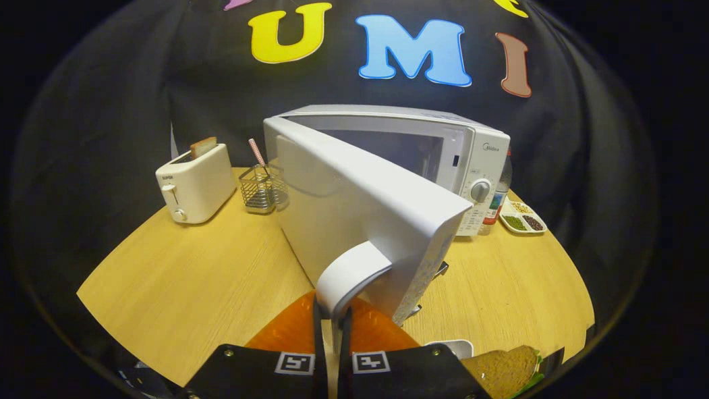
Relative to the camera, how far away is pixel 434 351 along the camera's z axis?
0.213ft

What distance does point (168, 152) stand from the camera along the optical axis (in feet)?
2.430

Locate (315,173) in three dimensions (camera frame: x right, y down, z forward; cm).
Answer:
(-3.1, -2.3, 17.1)

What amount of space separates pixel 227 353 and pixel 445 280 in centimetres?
33.8

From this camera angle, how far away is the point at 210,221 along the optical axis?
19.12 inches

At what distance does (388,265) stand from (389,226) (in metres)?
0.025

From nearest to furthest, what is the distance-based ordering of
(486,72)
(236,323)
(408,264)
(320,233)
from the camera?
(408,264) → (320,233) → (236,323) → (486,72)

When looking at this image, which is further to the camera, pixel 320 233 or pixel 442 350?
pixel 320 233

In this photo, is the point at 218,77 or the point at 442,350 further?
the point at 218,77

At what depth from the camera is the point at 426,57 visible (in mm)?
525

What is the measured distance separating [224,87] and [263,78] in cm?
18.0

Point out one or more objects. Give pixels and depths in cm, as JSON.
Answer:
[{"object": "half-open microwave door", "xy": [361, 213], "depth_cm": 12.5}, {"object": "wooden table", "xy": [179, 281], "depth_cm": 29.3}]

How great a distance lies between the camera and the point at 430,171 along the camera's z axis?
1.258 ft

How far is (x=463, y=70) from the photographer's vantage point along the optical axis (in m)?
0.520

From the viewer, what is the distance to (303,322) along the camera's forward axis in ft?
0.316

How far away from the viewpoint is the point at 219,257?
366 mm

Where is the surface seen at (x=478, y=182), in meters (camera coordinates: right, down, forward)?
(0.214, -0.035, 0.337)

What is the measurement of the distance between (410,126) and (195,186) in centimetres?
47.0
